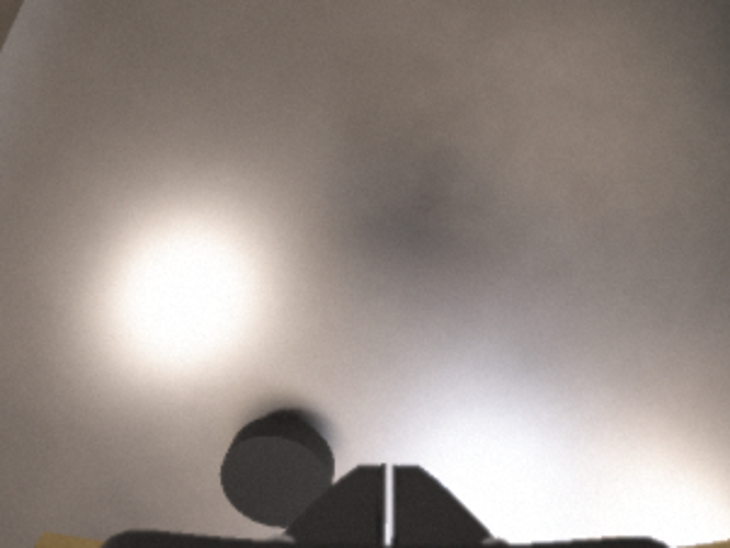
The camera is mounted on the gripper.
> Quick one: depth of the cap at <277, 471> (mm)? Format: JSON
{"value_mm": 233}
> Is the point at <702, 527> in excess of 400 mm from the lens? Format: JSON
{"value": false}
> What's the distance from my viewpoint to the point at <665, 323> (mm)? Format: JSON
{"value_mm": 226}
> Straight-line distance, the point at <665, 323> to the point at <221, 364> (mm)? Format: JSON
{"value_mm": 186}
